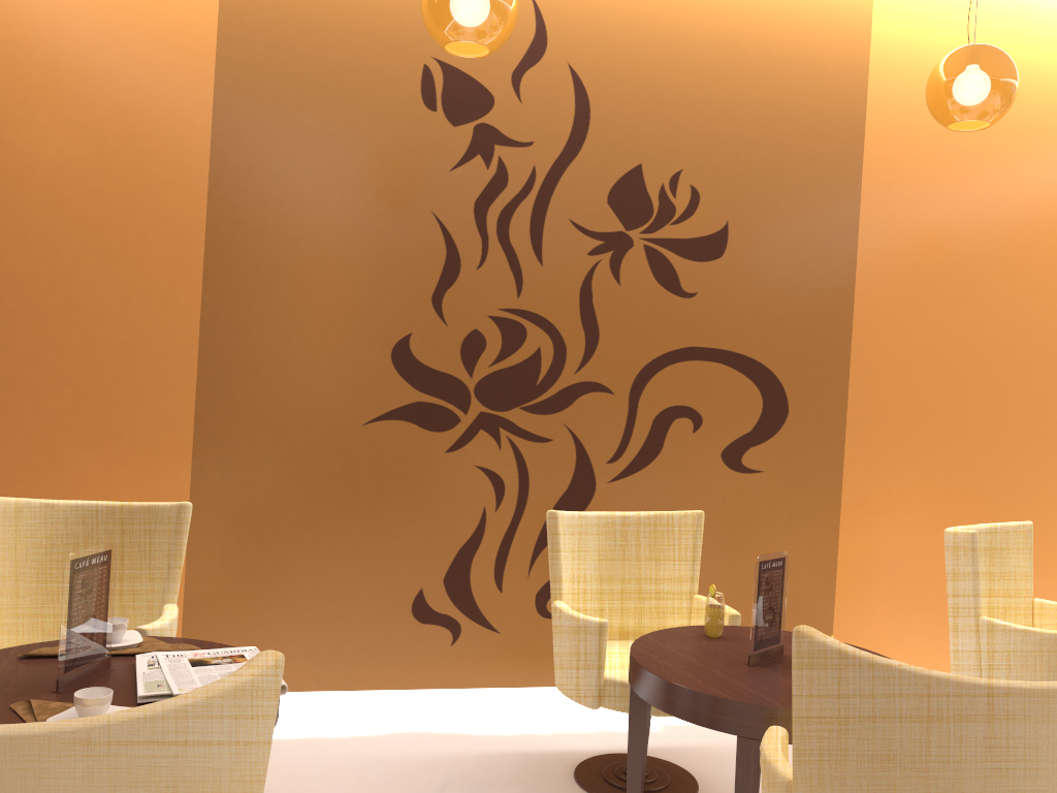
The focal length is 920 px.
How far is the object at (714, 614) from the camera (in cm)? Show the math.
Edges: (714, 585), (712, 637)
True size ≈ 17.8 cm
Size in the image = √((714 − 712)² + (637 − 585)²) = 52 px
Distance from the camera = focal length × true size ÷ size in the image = 920 × 17.8 ÷ 52 = 314.9 cm
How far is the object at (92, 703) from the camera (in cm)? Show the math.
Edges: (47, 719), (128, 707)
True size ≈ 18.1 cm
Size in the image = √((128 − 47)² + (719 − 707)²) = 82 px
Distance from the camera = focal length × true size ÷ size in the image = 920 × 18.1 ÷ 82 = 203.1 cm
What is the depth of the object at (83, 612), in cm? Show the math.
Edges: (90, 554), (81, 687)
True size ≈ 33.7 cm
Size in the image = √((90 − 81)² + (687 − 554)²) = 133 px
Distance from the camera = focal length × true size ÷ size in the image = 920 × 33.7 ÷ 133 = 233.1 cm
